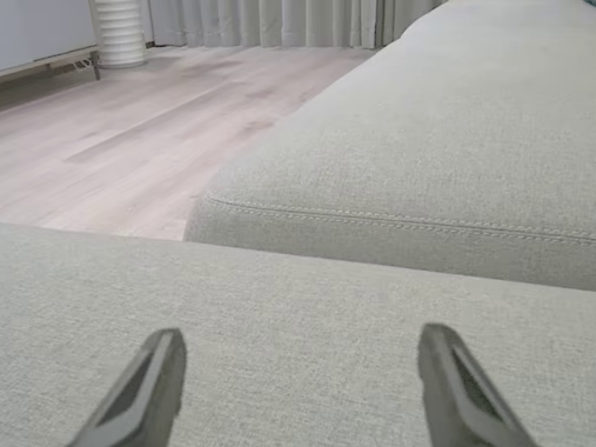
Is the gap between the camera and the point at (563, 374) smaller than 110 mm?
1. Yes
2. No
2
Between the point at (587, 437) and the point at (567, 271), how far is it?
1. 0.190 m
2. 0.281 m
2
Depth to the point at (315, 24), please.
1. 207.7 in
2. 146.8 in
2
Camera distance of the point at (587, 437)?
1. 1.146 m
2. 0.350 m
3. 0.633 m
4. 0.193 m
4
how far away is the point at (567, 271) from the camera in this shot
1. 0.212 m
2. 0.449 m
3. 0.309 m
2
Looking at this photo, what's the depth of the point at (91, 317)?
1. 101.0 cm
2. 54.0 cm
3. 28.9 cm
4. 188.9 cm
3
